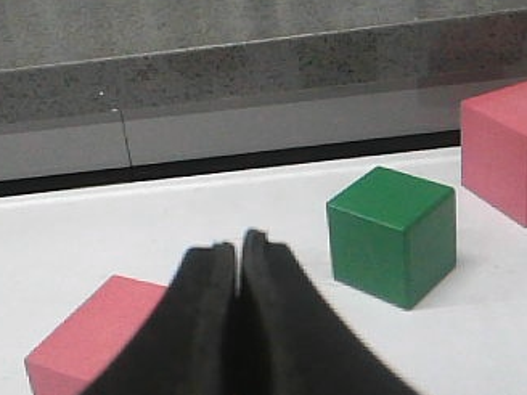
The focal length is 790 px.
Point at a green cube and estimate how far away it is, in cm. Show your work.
Pixel: (389, 220)
Edges: (391, 171), (391, 302)
Size in the image = 302 - 171 = 131 px
Physical size ~ 6.9 cm
Depth = focal length * physical size / size in the image = 790 * 6.9 / 131 = 41.6 cm
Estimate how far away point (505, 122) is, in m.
0.446
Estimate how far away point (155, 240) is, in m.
0.491
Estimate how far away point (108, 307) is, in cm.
33.8
